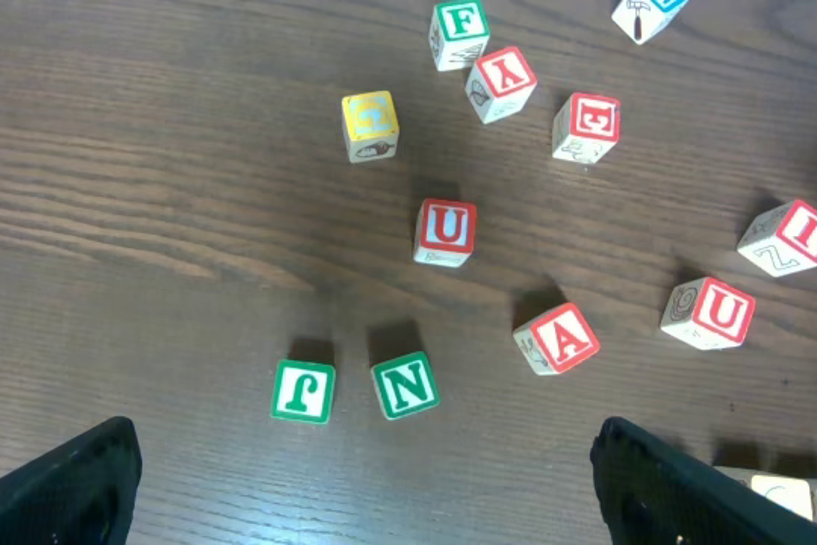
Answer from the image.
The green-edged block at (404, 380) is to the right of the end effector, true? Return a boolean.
True

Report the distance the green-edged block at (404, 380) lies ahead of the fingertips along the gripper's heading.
Approx. 0.136 m.

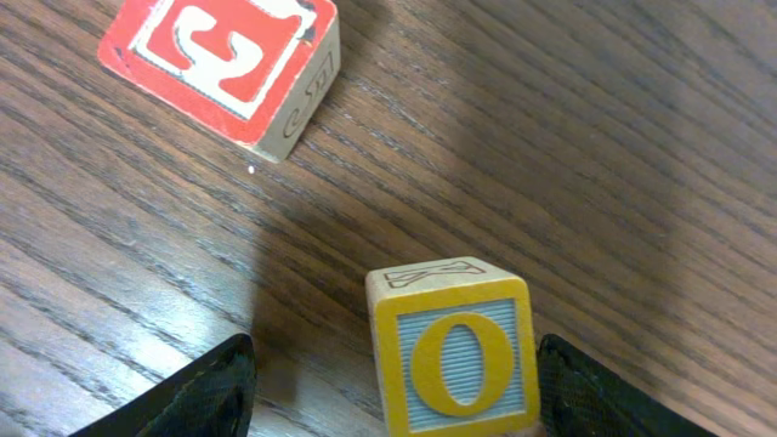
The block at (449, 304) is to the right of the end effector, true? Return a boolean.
True

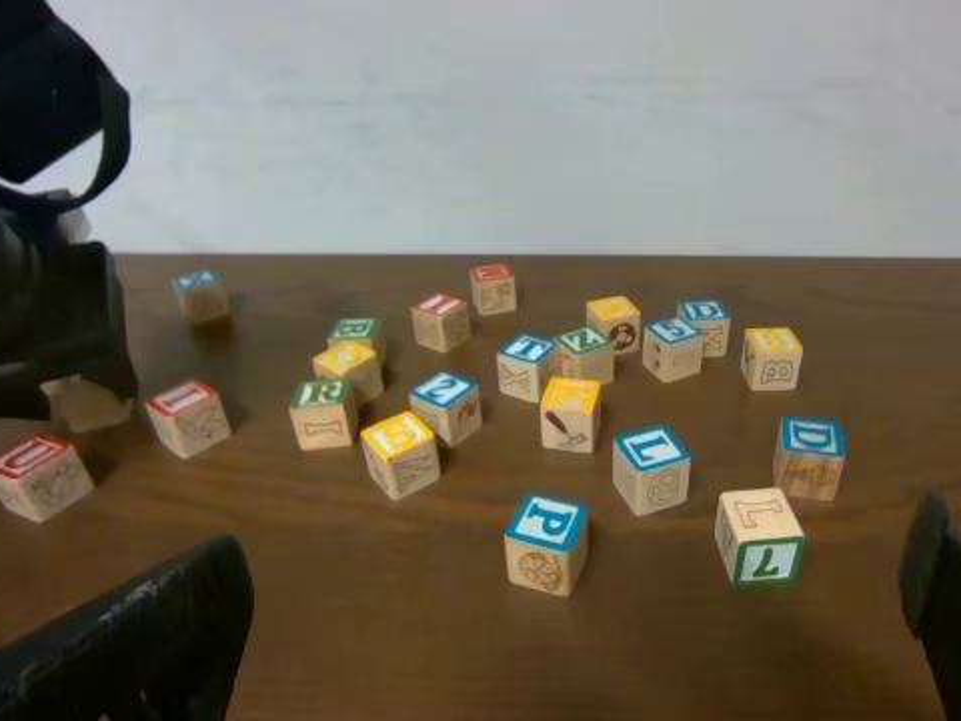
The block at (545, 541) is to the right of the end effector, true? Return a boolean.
False

